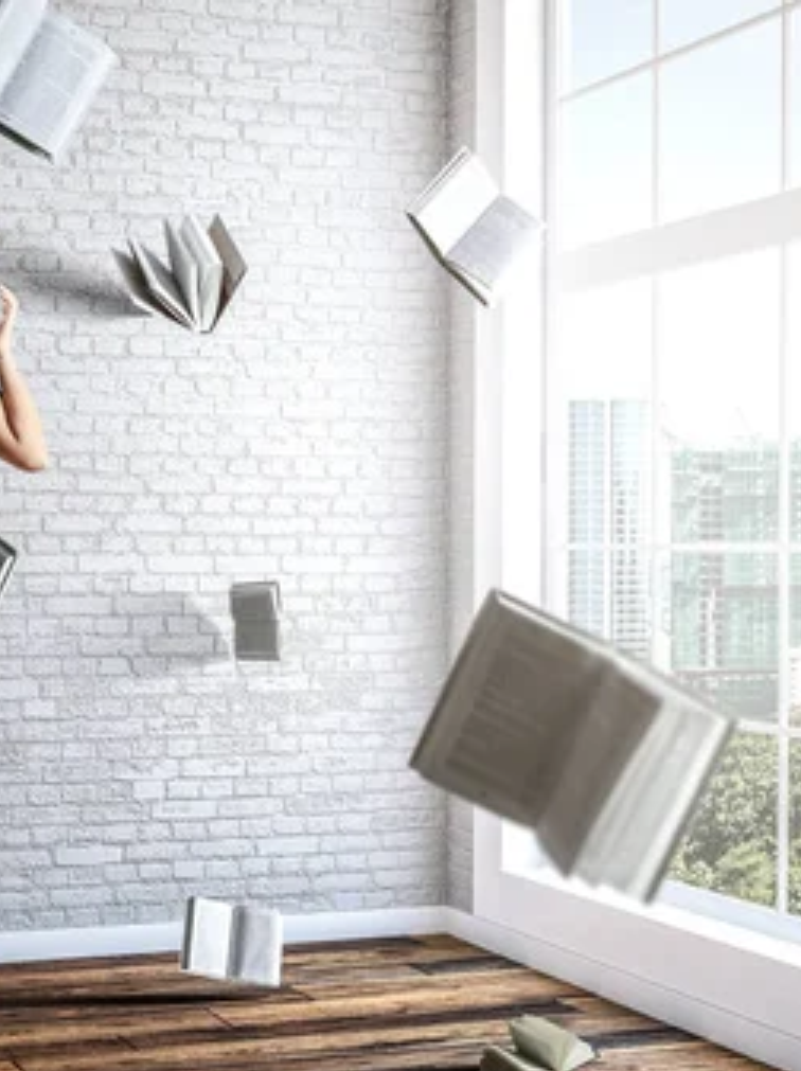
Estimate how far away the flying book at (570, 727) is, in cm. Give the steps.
Endpoints: (442, 686), (695, 812)
Actual size ≈ 25.1 cm
Size in the image = √((695 - 442)² + (812 - 686)²) = 283 px
Focal length ≈ 1920 px
Distance = focal length · actual size / size in the image = 1920 · 25.1 / 283 = 170.3 cm
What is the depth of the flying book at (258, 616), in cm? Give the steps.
Endpoints: (254, 580), (255, 662)
Actual size ≈ 25.5 cm
Size in the image = √((255 - 254)² + (662 - 580)²) = 82 px
Distance = focal length · actual size / size in the image = 1920 · 25.5 / 82 = 597.1 cm
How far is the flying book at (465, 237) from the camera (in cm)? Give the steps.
Endpoints: (427, 184), (513, 270)
Actual size ≈ 26.6 cm
Size in the image = √((513 - 427)² + (270 - 184)²) = 122 px
Distance = focal length · actual size / size in the image = 1920 · 26.6 / 122 = 418.6 cm
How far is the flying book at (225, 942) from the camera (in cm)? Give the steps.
Endpoints: (181, 943), (284, 943)
Actual size ≈ 27.5 cm
Size in the image = 284 - 181 = 103 px
Distance = focal length · actual size / size in the image = 1920 · 27.5 / 103 = 512.6 cm
